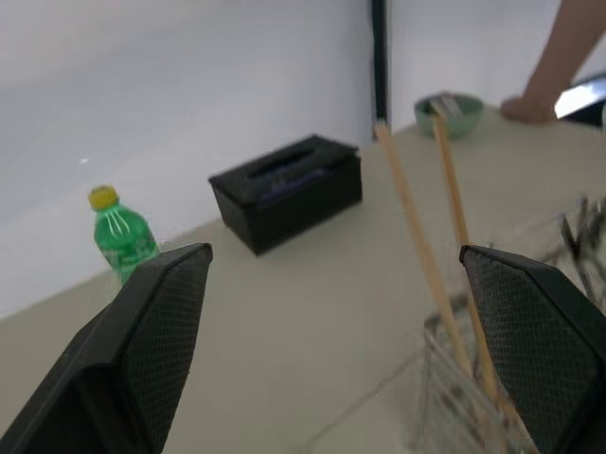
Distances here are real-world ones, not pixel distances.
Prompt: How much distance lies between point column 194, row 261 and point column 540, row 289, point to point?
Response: 0.076 meters.

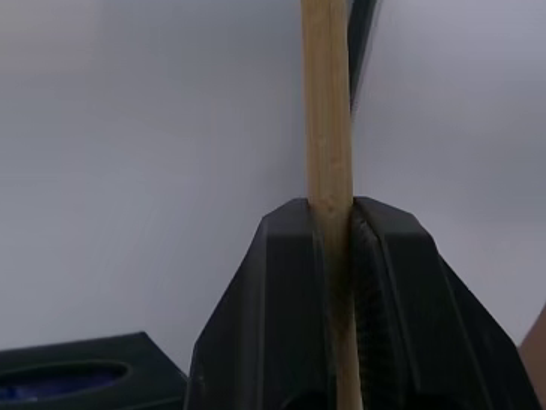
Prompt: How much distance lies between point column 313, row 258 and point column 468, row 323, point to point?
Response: 0.020 meters.

